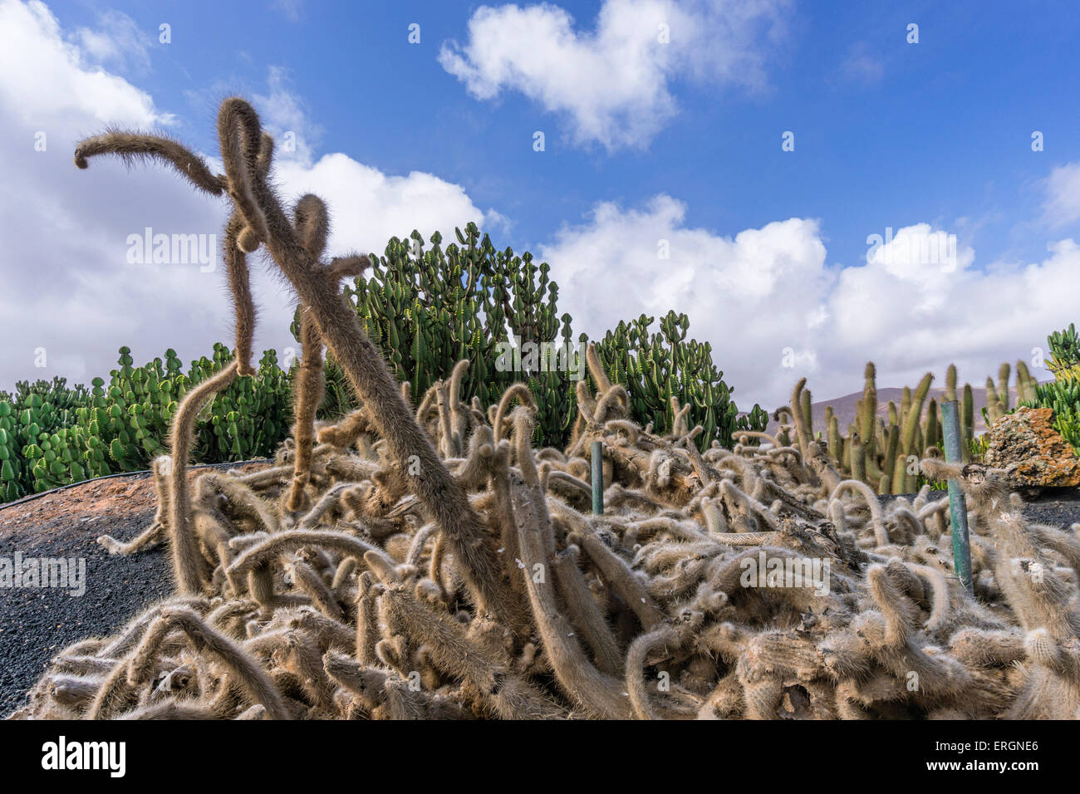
(1) Wider than 0.03 metres? I mean the curved cactus arm at <150, 151>.
Solution: yep
(2) Range to the curved cactus arm at <150, 151>? In m, please.
Solution: 1.81
